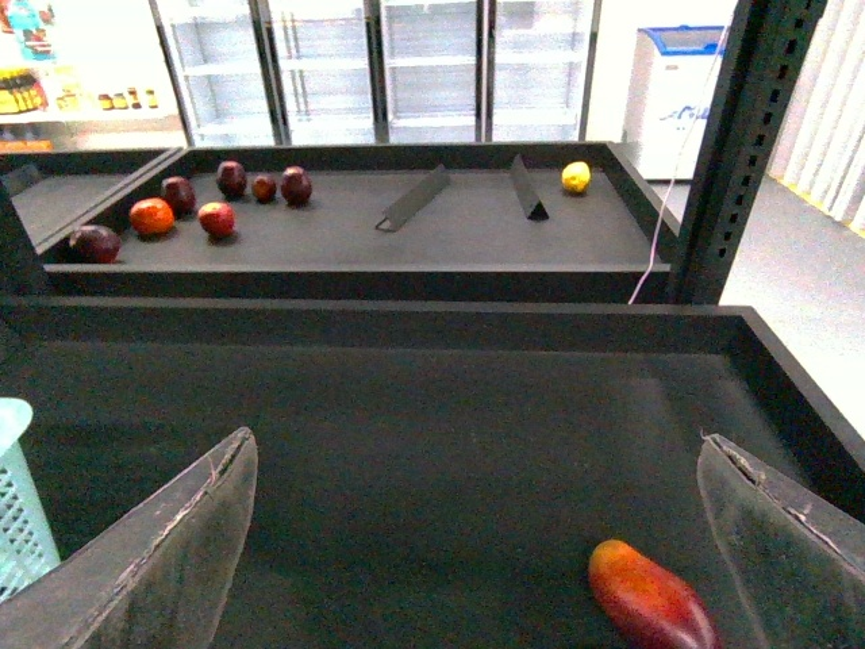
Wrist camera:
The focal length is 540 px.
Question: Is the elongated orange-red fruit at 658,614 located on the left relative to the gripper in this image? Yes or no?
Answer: no

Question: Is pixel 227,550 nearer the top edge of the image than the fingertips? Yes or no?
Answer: no

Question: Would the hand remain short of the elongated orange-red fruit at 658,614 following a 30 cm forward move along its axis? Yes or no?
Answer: no

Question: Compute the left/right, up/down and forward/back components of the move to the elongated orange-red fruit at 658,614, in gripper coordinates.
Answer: 17.3 cm right; 34.1 cm down; 18.1 cm forward

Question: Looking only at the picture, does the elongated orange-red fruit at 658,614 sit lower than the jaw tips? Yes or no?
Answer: yes

